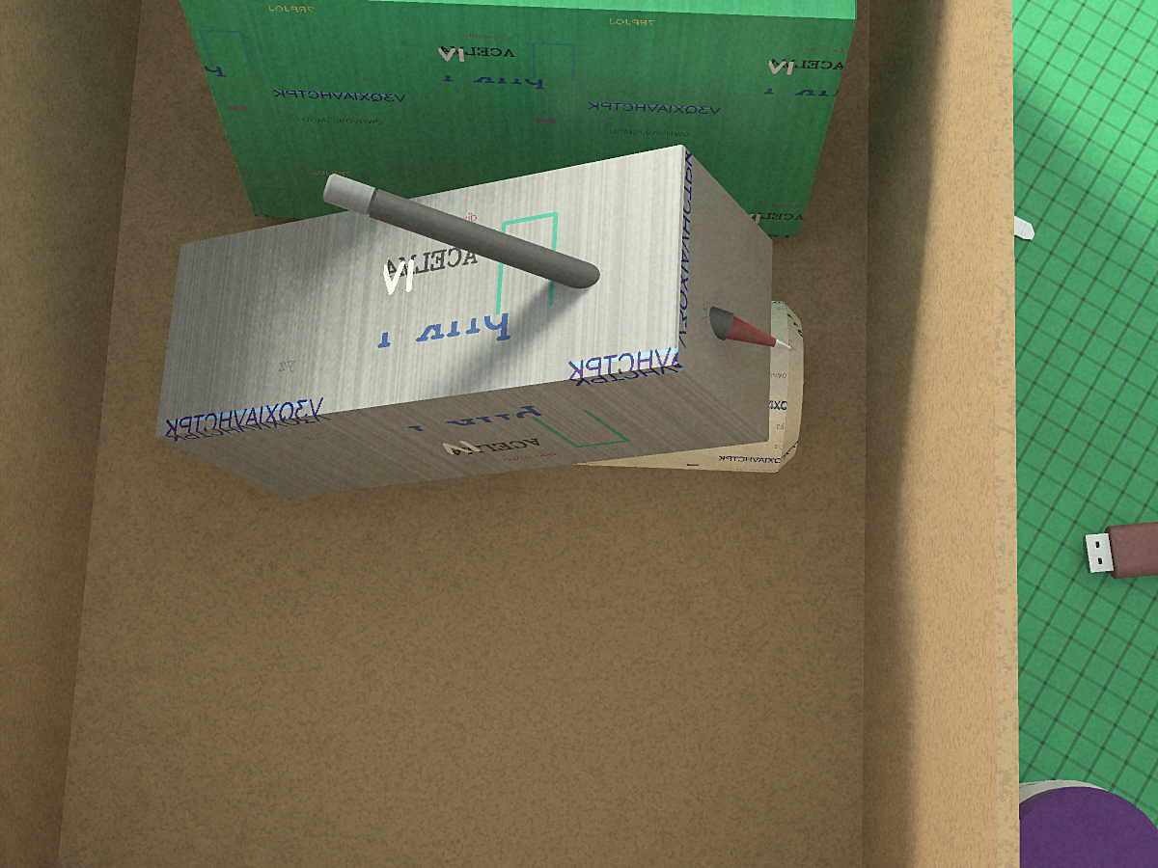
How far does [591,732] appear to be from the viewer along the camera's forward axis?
670 millimetres

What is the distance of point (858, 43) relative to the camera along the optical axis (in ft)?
2.38

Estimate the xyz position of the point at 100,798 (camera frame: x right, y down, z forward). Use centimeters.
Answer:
(-17.3, 13.2, 66.5)

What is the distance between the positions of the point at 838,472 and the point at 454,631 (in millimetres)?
156

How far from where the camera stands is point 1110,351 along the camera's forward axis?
0.70 m

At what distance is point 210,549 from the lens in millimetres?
684

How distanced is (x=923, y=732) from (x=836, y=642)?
0.13 meters

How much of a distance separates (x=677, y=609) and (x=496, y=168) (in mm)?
175

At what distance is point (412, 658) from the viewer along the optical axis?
0.68 m

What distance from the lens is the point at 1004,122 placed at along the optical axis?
0.49 meters

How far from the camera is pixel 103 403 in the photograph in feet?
2.28

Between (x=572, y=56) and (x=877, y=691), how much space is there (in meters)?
0.24

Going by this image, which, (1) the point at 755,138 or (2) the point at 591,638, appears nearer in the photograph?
(1) the point at 755,138

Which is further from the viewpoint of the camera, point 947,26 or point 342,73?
point 342,73

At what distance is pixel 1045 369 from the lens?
0.70 m

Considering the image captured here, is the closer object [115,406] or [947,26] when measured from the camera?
[947,26]

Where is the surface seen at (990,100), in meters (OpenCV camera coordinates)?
(0.111, -0.090, 0.493)
